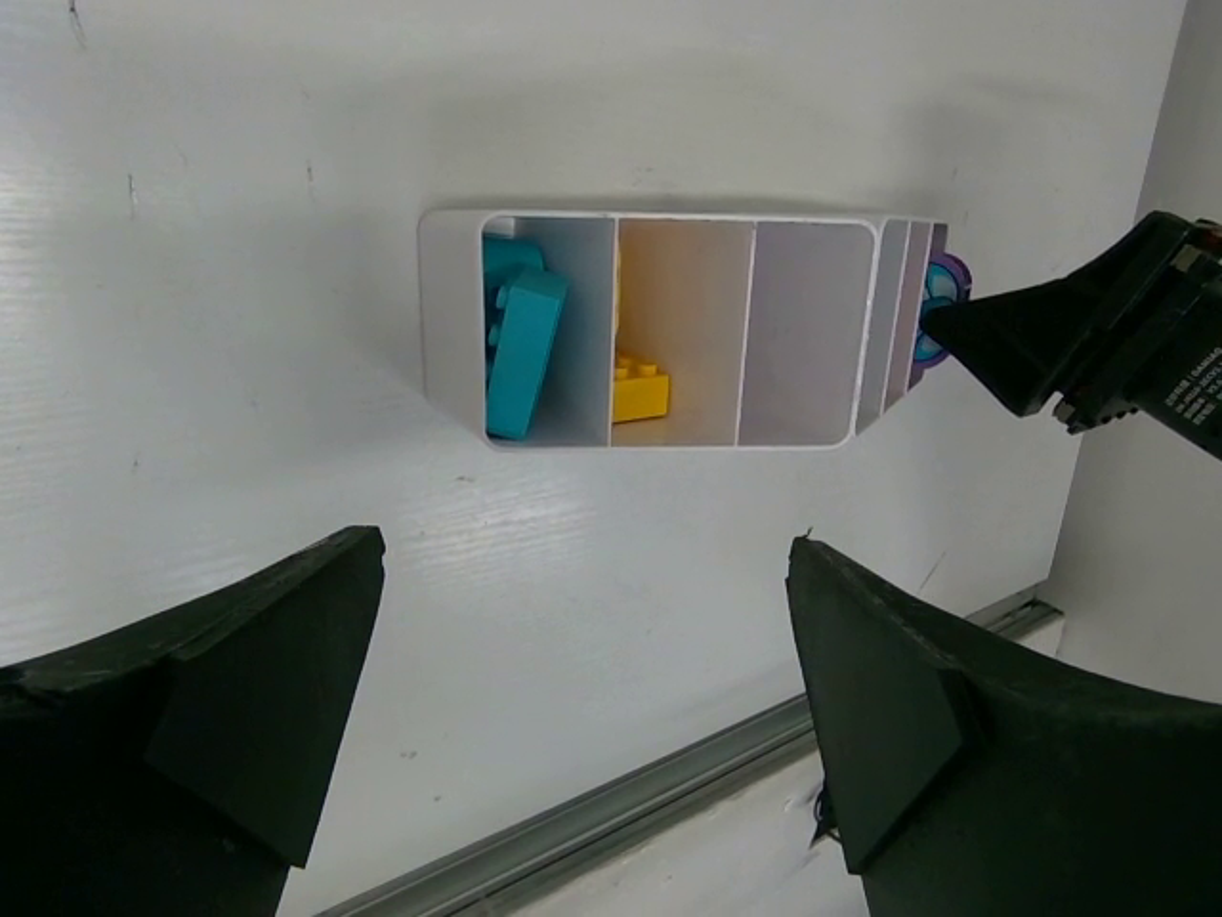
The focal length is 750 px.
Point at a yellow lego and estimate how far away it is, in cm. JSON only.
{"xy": [642, 390], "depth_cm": 34.5}
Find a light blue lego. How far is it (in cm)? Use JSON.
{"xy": [524, 319], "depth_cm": 28.9}
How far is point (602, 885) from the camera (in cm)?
52.9
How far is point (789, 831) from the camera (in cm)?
65.7
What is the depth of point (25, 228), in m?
0.260
